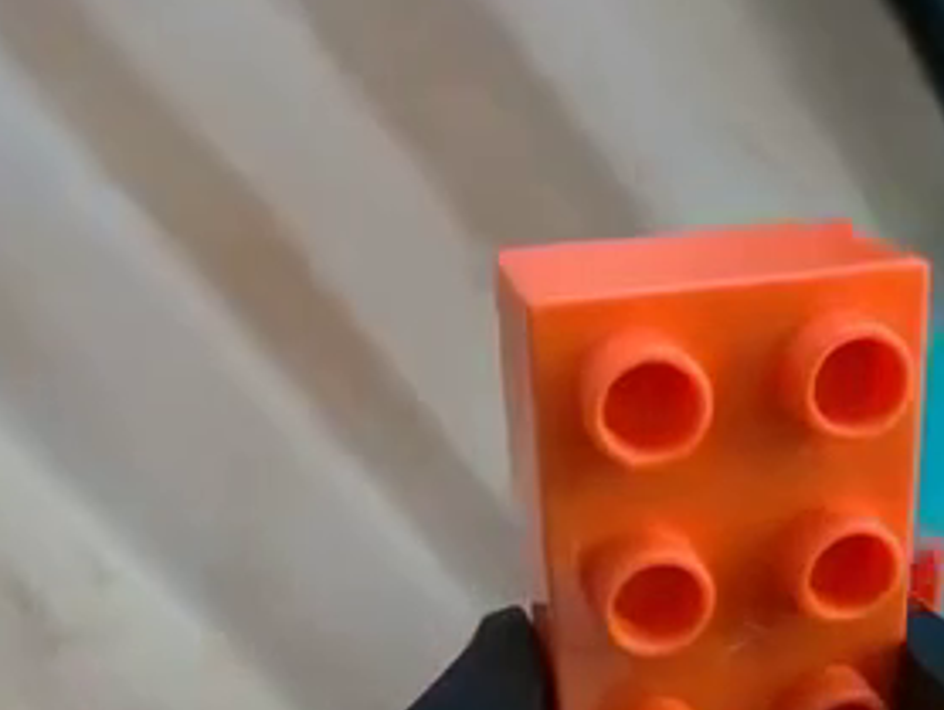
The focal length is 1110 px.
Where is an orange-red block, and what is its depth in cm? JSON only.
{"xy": [711, 348], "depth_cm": 8.0}
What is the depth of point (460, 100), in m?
0.210
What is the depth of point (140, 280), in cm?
20.3
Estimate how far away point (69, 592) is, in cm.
21.5
